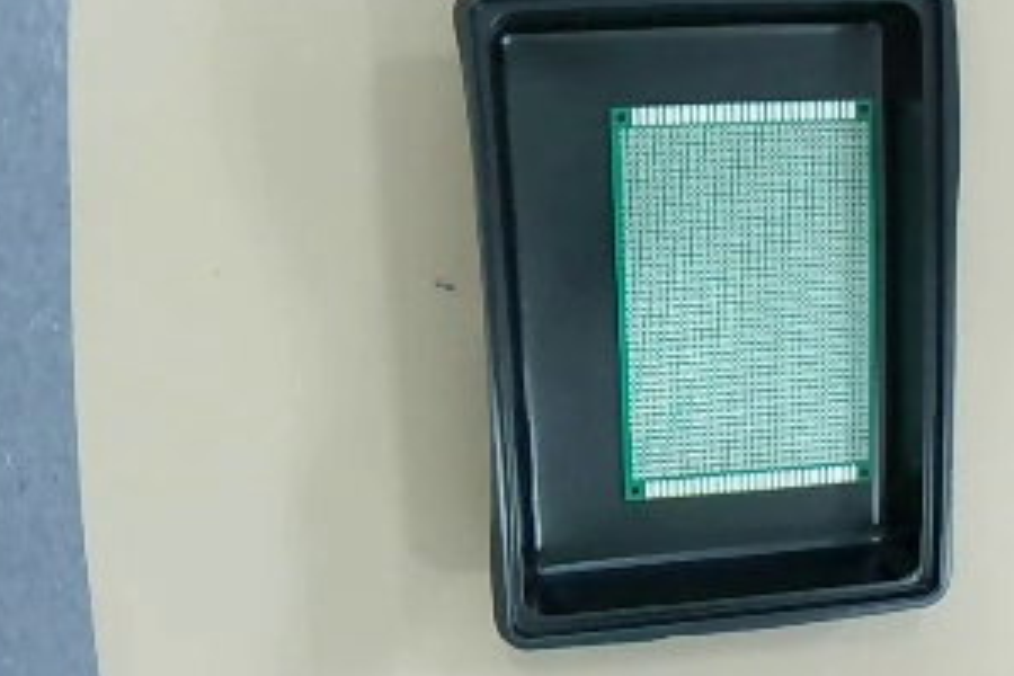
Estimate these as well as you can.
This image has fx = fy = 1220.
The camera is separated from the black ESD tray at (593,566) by 0.375 m.
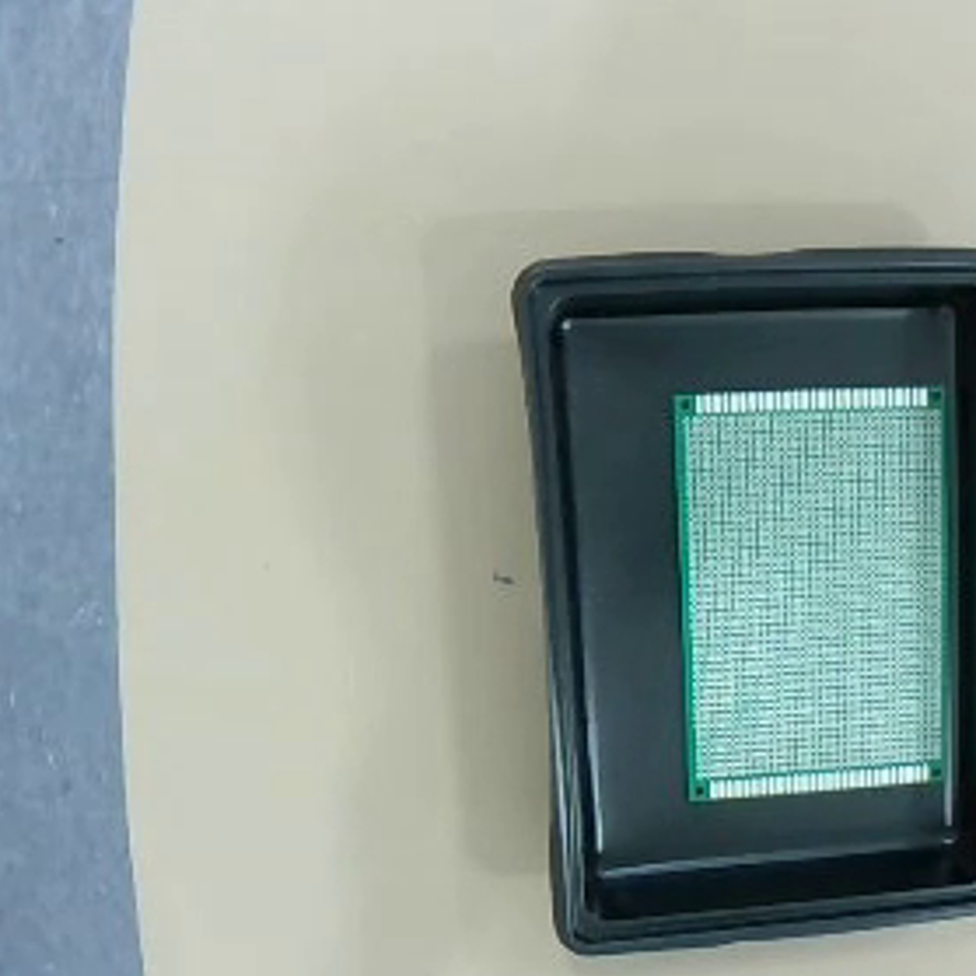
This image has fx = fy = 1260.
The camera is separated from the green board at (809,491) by 0.353 m.
